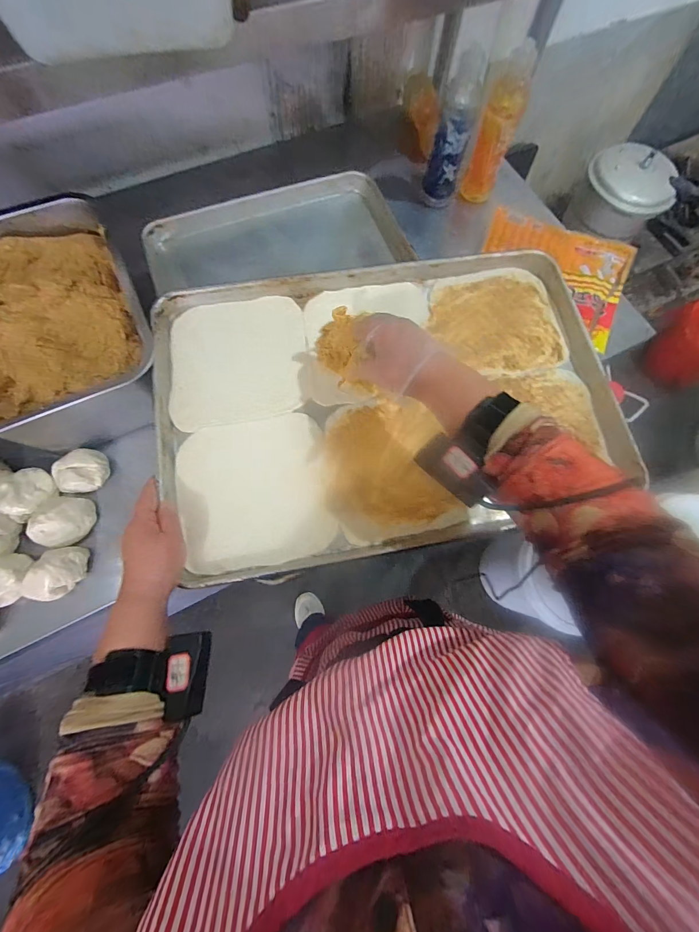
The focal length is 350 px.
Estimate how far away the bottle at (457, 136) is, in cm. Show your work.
Opposite edges: (476, 45), (435, 207)
Real size ~ 32.3 cm
Size in the image = sqrt((476 - 435)**2 + (207 - 45)**2) = 167 px
Distance = focal length * real size / size in the image = 350 * 32.3 / 167 = 67.7 cm
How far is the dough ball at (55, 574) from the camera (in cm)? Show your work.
Opposite edges: (29, 599), (82, 547)
Real size ~ 10.5 cm
Size in the image = sqrt((82 - 29)**2 + (599 - 547)**2) = 74 px
Distance = focal length * real size / size in the image = 350 * 10.5 / 74 = 49.7 cm
